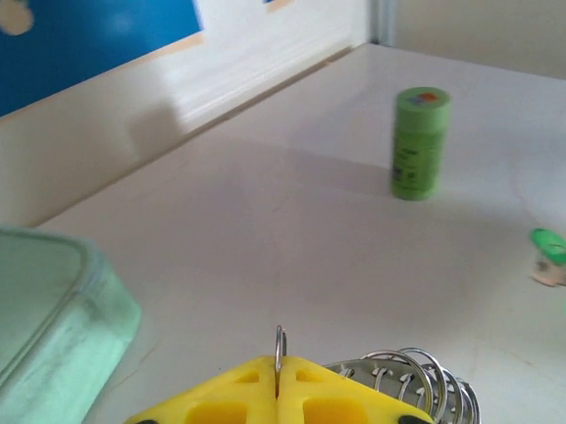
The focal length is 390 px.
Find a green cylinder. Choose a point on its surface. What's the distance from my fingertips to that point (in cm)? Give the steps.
Where the fingertips would meet: pixel (278, 377), depth: about 9.4 cm
Green cylinder: pixel (423, 108), depth: about 35.0 cm
Forward = object depth - fingertip depth = 35.0 - 9.4 = 25.6 cm
Right of the fingertips: about 13.6 cm
Down from the fingertips: about -15.0 cm
Distance = sqrt(forward^2 + right^2 + down^2) = sqrt(25.6^2 + 13.6^2 + (-15.0)^2) = 32.6 cm
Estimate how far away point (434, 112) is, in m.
0.346
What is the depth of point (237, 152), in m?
0.550
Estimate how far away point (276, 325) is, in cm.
33.6
